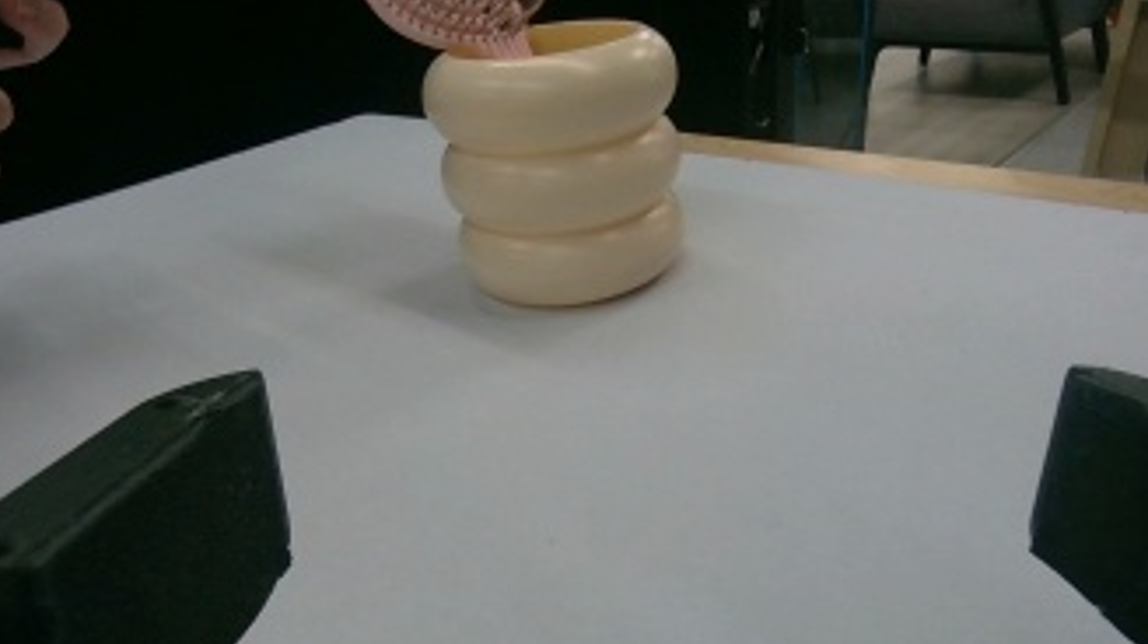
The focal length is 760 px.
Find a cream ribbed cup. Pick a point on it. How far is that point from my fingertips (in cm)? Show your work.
Where the fingertips would meet: at (664, 453), depth ≈ 11.2 cm
Cream ribbed cup: at (558, 159), depth ≈ 29.0 cm
Forward = object depth - fingertip depth = 29.0 - 11.2 = 17.8 cm
Right of the fingertips ≈ -2.6 cm
Down from the fingertips ≈ -10.2 cm
Distance = √(forward² + right² + down²) = √(17.8² + (-2.6)² + (-10.2)²) = 20.7 cm
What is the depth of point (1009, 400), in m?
0.24
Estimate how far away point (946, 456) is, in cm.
22.0
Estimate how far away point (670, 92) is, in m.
0.30
